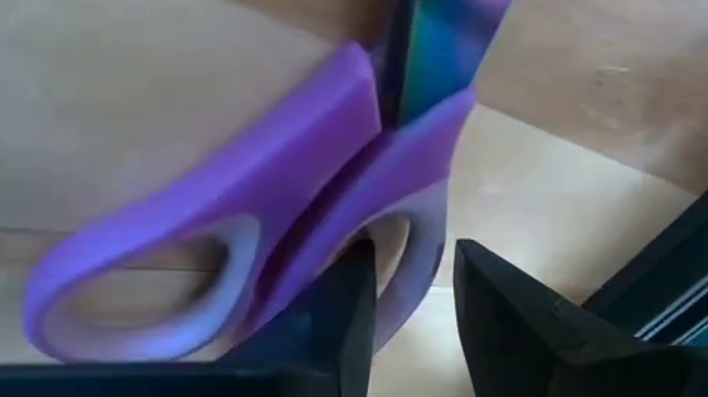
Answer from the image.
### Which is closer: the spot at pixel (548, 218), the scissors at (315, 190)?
The scissors at (315, 190) is closer to the camera.

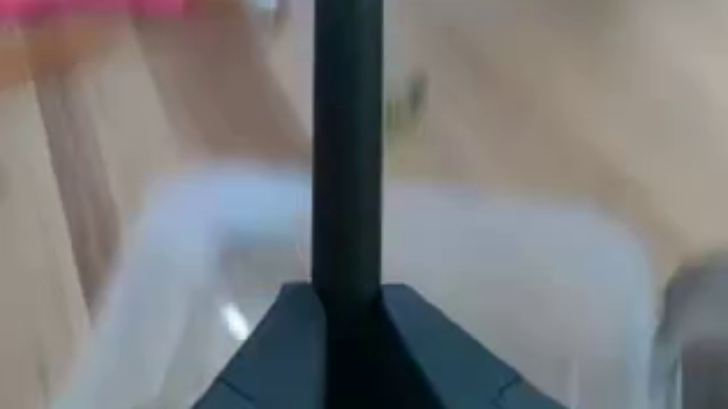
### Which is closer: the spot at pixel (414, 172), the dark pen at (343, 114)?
The dark pen at (343, 114) is closer to the camera.

